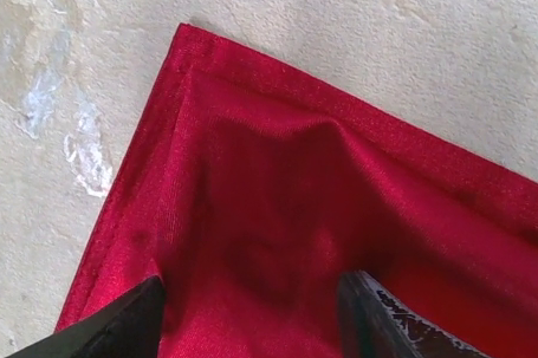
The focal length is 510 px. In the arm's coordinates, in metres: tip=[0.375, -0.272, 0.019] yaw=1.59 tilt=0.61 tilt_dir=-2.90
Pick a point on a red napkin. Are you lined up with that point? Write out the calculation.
Red napkin: pixel (283, 188)
Spot straight below the gripper: (261, 278)
Error right in the picture ≈ 0.007 m
Error up in the picture ≈ 0.028 m
Picture right, in the arm's axes = (cos(yaw), sin(yaw)) = (cos(1.59), sin(1.59)) = (-0.019, 1.000)
Picture up, in the arm's axes = (-sin(yaw), cos(yaw)) = (-1.000, -0.019)
Move = error right × picture right + error up × picture up = 0.007 × (-0.019, 1.000) + 0.028 × (-1.000, -0.019) = (-0.028, 0.006) m
Goal = tip + move = (0.375, -0.272) + (-0.028, 0.006) = (0.347, -0.266) m
Distance to move = √((-0.028)² + 0.006²) = 0.029 m
Lined up (within 0.02 m)? 0.029 ≥ 0.02, so no
